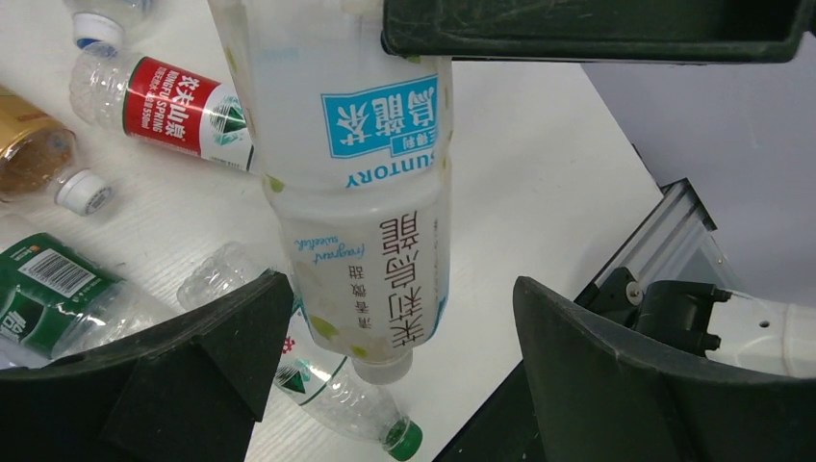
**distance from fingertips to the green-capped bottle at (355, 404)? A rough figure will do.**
around 21 cm

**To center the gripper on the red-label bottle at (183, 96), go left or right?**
left

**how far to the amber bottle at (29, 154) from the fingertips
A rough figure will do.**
around 28 cm

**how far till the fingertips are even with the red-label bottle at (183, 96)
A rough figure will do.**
around 19 cm

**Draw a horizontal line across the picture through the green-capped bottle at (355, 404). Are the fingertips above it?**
yes

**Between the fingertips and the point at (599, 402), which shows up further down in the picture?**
the point at (599, 402)

